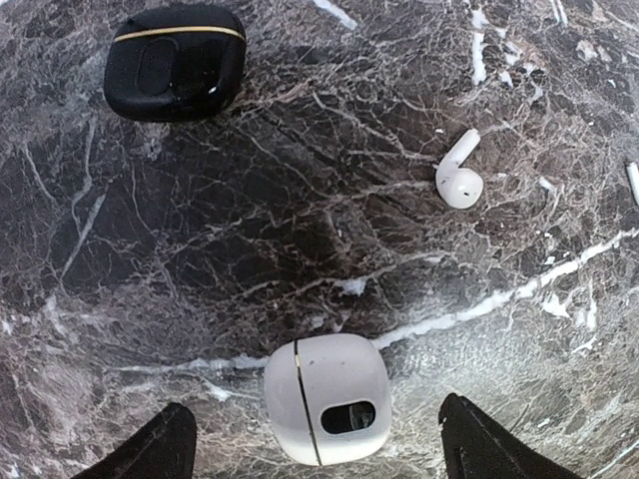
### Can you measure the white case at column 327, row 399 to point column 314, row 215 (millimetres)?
About 64 mm

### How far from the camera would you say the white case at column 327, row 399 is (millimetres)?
About 105 mm

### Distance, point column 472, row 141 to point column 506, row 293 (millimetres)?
About 64 mm

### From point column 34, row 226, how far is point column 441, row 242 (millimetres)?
About 178 mm

